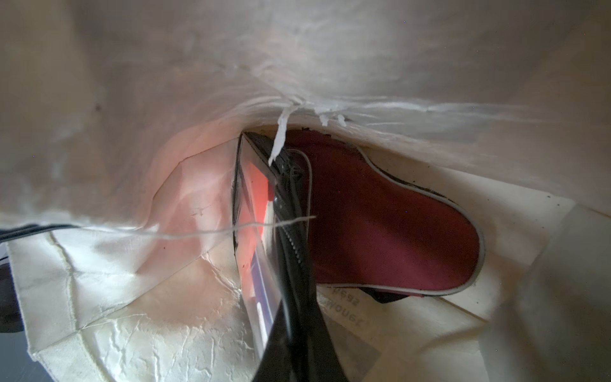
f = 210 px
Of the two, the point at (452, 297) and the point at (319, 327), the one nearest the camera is the point at (319, 327).
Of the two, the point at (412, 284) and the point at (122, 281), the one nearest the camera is the point at (412, 284).
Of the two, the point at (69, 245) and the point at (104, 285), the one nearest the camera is the point at (69, 245).
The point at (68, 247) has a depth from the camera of twelve centimetres.
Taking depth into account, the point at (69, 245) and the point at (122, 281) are six centimetres apart.
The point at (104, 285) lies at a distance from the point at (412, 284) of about twenty-three centimetres.
